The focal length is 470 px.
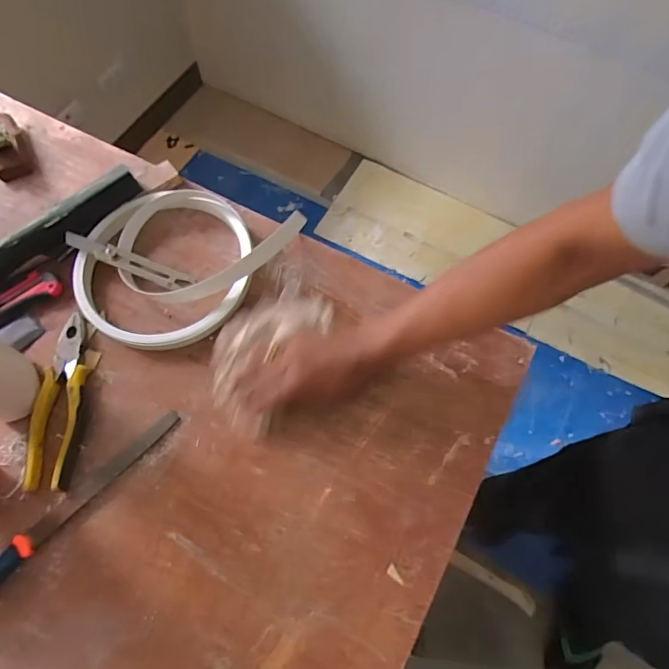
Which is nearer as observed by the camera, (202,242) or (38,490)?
(38,490)

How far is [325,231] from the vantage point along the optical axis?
1.564 meters

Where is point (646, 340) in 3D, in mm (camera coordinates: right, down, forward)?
(939, 17, 1401)

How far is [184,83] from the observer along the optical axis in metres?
1.810

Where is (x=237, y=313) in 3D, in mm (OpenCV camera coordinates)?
(-123, -27, 590)

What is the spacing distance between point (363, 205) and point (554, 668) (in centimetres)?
138.6

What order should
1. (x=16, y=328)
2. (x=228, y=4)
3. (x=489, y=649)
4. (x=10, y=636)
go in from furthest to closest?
(x=228, y=4), (x=489, y=649), (x=16, y=328), (x=10, y=636)

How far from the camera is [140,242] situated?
0.665 m

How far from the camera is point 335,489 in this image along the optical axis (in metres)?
0.519

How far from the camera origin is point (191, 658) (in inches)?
18.10

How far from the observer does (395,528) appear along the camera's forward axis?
0.505m

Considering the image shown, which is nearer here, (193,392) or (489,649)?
(193,392)

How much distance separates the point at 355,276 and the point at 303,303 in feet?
0.274

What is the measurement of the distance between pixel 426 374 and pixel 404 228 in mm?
1074

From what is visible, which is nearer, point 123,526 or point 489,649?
point 123,526

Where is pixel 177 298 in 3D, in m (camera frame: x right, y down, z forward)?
(-0.199, -0.045, 0.589)

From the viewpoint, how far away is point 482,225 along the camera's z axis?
5.085ft

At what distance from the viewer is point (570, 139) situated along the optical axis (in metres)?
1.361

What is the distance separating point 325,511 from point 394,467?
0.299 ft

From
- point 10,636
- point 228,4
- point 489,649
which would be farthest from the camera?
point 228,4

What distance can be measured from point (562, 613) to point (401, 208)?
1241 mm

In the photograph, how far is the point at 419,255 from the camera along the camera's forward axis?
1518mm

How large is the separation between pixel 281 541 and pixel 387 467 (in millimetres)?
141
